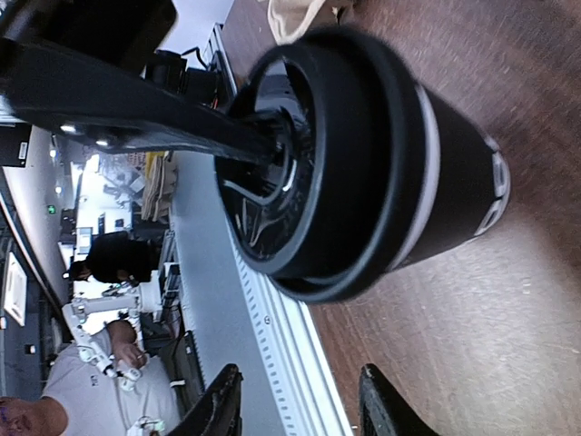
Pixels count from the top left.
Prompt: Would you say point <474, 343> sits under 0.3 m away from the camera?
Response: Yes.

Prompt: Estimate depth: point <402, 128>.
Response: Around 0.06 m.

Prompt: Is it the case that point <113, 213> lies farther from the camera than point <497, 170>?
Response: Yes.

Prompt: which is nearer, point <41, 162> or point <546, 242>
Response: Point <546, 242>.

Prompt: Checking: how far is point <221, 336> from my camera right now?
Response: Around 0.48 m.

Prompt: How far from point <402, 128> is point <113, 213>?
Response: Around 3.87 m.

